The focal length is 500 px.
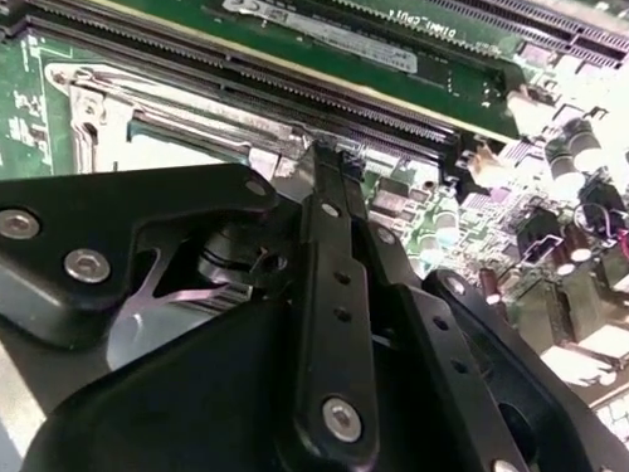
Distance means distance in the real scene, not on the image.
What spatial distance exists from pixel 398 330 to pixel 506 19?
7.6 centimetres

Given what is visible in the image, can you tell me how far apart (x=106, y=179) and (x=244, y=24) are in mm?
47

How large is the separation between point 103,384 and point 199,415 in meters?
0.01

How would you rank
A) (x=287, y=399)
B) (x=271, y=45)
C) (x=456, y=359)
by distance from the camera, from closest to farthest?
(x=287, y=399) → (x=456, y=359) → (x=271, y=45)

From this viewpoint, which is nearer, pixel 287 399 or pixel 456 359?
pixel 287 399

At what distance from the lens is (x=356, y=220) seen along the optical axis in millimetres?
129

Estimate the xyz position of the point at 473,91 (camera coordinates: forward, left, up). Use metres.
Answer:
(0.120, -0.038, 0.035)

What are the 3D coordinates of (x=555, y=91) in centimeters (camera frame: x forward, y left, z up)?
(13.7, -6.6, 4.0)

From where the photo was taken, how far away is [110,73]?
15.0 cm

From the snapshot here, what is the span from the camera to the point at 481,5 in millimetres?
115

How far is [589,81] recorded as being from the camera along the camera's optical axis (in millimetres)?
133

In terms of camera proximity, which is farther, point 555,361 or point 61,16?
point 555,361

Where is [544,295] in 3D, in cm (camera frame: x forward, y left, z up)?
(19.1, -8.5, -2.2)

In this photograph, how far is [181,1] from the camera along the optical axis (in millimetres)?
107

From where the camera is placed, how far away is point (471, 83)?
12.3 centimetres

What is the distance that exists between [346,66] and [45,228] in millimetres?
71

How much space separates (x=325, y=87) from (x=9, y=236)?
9.5 centimetres

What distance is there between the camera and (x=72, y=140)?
175mm

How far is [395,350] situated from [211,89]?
9.6 centimetres

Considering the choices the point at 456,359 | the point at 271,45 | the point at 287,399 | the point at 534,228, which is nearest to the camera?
the point at 287,399

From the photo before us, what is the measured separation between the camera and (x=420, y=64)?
4.72 inches

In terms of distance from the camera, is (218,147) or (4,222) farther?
(218,147)

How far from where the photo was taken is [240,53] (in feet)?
0.44
